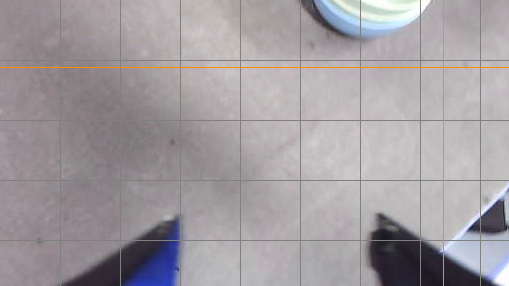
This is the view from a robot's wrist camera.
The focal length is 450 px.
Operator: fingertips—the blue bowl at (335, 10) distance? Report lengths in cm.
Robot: Around 39.5 cm to the blue bowl at (335, 10).
